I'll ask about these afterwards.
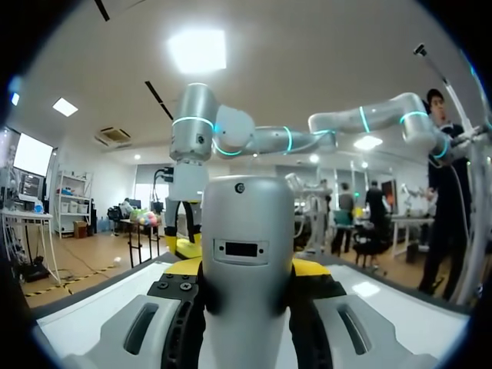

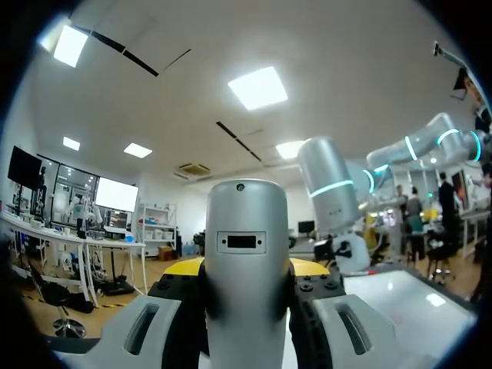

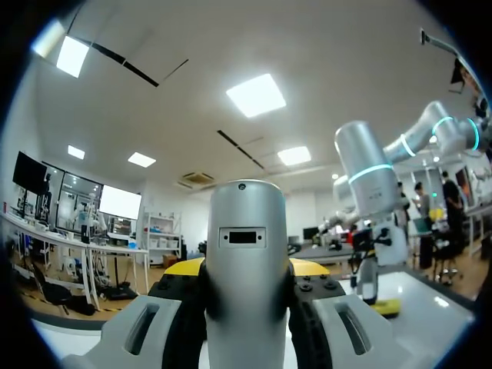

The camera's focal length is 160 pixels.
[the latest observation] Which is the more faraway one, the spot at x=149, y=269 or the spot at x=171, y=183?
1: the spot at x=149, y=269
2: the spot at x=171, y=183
2: the spot at x=171, y=183
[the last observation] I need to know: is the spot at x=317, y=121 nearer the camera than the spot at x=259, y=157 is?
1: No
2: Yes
2: Yes
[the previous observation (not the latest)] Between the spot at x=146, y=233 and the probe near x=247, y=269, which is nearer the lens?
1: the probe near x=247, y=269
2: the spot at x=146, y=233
1: the probe near x=247, y=269
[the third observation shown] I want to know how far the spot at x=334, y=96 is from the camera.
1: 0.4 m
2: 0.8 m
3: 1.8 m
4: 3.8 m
3: 1.8 m
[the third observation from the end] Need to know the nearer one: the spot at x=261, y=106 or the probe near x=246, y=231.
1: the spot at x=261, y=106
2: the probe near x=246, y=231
2: the probe near x=246, y=231
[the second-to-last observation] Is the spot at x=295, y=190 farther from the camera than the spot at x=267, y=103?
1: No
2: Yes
2: Yes
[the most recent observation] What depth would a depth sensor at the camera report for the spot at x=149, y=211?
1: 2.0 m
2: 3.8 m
2: 3.8 m
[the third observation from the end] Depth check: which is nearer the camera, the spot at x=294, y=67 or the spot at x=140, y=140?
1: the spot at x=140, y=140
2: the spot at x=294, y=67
2: the spot at x=294, y=67
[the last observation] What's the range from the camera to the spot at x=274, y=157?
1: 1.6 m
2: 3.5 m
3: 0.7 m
2: 3.5 m
